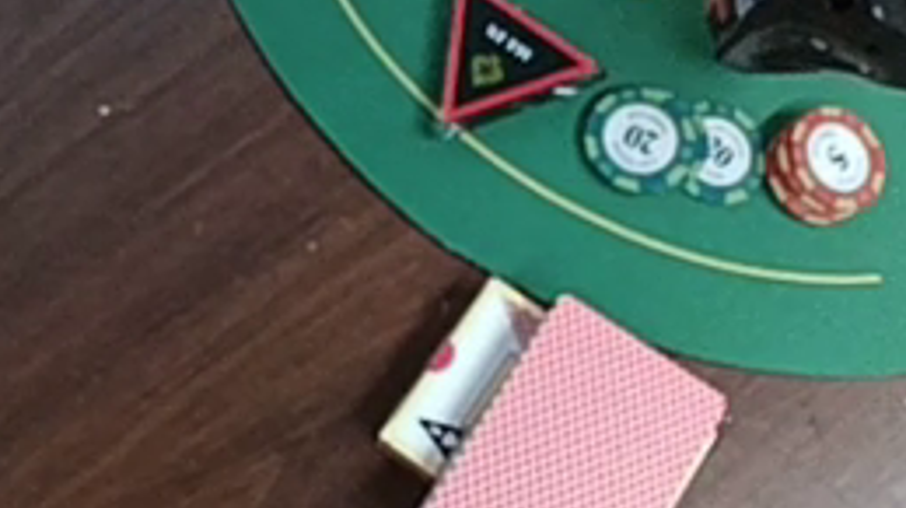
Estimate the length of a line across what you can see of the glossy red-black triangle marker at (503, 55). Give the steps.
Physical size ≈ 5.4 cm
Edges: (448, 49), (597, 66)
Size in the image = sqrt((597 - 448)^2 + (66 - 49)^2) = 150 px
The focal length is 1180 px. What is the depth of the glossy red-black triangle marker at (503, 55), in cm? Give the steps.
Depth = focal length * physical size / size in the image = 1180 * 5.4 / 150 = 42.5 cm
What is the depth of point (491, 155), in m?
0.41
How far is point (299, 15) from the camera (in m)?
0.42
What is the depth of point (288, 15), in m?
0.42
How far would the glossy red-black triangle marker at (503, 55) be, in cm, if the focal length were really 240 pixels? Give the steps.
Depth = focal length * physical size / size in the image = 240 * 5.4 / 150 = 8.6 cm
